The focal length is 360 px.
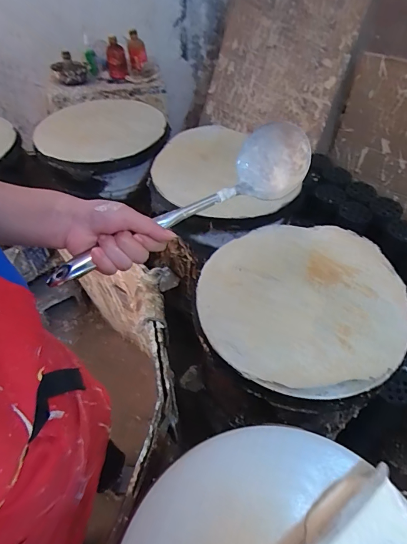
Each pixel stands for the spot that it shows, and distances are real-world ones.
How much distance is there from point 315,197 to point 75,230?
0.94 meters

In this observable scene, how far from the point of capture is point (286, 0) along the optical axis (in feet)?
4.79

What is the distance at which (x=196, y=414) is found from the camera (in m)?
1.28

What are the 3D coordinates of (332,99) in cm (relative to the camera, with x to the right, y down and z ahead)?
(48.2, -64.0, 137.2)

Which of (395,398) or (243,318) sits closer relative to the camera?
(243,318)

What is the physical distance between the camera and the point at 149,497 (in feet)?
1.53

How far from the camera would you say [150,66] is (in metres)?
1.50

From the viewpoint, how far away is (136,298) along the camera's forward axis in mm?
792

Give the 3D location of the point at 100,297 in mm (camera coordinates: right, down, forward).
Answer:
(-394, 97, 1407)

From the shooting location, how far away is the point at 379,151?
1.46 m

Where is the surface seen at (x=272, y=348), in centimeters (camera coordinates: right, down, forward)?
(11.5, 12.7, 60.0)

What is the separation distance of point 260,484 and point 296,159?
419 mm

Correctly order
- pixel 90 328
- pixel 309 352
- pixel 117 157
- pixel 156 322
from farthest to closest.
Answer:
1. pixel 90 328
2. pixel 117 157
3. pixel 156 322
4. pixel 309 352

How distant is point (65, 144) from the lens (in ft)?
3.50

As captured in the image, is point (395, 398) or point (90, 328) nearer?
point (395, 398)

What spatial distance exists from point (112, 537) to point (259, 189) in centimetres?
52.3

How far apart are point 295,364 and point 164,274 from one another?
60.6cm

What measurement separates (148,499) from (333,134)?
1.51m

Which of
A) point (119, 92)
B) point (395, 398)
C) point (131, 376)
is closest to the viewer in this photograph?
point (395, 398)

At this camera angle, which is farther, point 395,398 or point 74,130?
point 74,130

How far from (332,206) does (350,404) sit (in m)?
0.74

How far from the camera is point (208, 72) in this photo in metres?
2.03

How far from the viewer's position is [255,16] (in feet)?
5.25
